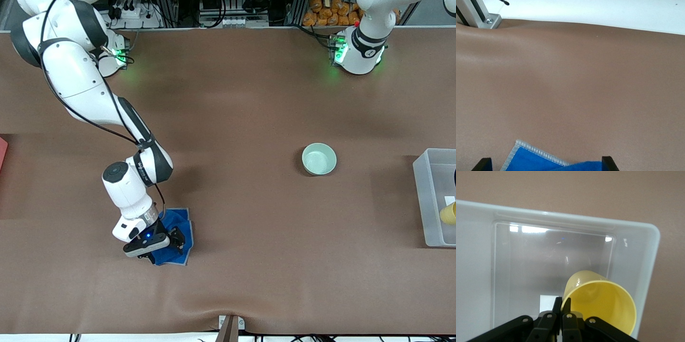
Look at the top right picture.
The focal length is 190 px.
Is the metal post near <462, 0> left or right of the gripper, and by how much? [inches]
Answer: left: 4.8 in
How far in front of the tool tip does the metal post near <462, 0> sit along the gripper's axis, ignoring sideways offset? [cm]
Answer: about 11.3 cm
